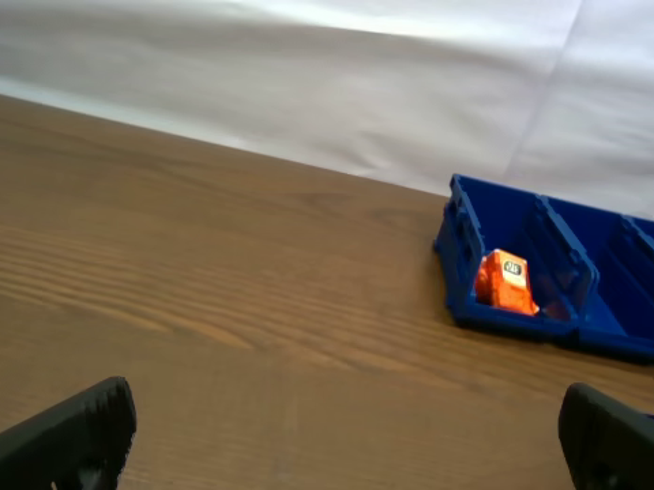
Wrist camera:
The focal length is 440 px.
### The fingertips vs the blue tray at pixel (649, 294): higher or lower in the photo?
In the photo, the fingertips appear lower than the blue tray at pixel (649, 294).

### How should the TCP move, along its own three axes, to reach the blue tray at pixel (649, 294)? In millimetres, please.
It's 275 millimetres to the right, 151 millimetres down and 296 millimetres forward in the gripper's frame.

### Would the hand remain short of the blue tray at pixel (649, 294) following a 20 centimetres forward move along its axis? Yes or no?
Yes

